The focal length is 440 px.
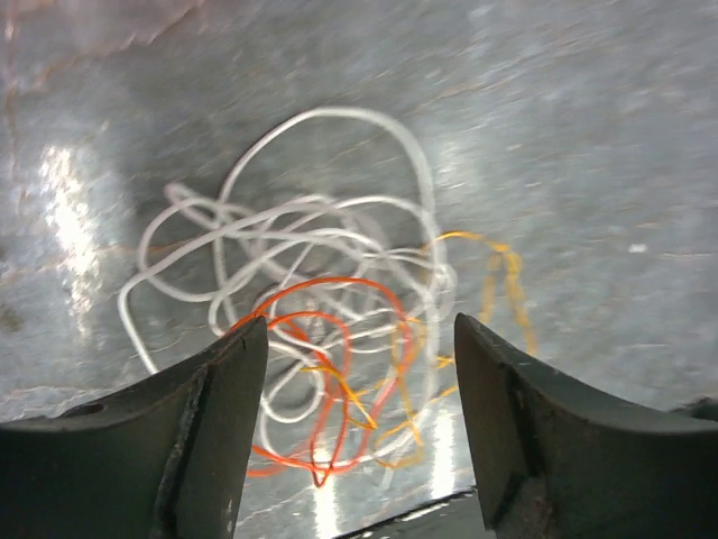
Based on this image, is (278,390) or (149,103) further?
(278,390)

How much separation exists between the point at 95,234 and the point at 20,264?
27mm

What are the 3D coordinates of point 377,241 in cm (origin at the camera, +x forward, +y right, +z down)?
(21.8, 0.6, -1.4)

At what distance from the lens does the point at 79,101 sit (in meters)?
0.155

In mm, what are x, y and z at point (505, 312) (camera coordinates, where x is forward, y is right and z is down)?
(266, 84, 25)

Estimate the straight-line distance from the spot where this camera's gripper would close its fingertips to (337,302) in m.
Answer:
0.068

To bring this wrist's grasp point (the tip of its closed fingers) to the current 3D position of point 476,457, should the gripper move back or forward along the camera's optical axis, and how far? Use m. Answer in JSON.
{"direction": "back", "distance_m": 0.027}

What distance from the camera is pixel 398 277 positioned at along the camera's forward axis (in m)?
0.227

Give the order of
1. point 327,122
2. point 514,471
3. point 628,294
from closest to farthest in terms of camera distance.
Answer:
point 514,471, point 327,122, point 628,294

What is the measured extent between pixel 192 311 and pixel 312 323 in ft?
0.181

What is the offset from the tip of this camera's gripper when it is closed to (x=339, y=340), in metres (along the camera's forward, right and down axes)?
(0.073, -0.011, 0.016)

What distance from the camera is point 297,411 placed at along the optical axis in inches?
8.74

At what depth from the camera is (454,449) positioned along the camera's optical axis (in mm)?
276

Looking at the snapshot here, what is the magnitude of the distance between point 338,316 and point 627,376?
9.95 inches

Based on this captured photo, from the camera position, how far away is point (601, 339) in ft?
1.020

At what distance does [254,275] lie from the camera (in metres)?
0.196

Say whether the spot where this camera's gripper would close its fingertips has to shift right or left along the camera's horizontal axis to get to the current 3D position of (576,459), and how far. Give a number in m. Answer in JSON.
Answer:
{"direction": "right", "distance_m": 0.033}

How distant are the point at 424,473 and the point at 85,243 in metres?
0.222

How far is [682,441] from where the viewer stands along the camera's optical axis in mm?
44

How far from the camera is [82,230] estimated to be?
0.165 meters

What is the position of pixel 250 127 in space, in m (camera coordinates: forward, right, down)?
(0.181, -0.048, -0.059)

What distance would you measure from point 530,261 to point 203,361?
21.2cm

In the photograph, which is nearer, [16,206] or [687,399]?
[16,206]

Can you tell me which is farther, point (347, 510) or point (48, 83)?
point (347, 510)

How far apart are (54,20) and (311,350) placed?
162 millimetres

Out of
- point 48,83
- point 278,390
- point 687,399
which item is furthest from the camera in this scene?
point 687,399

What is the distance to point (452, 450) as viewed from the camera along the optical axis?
0.275m
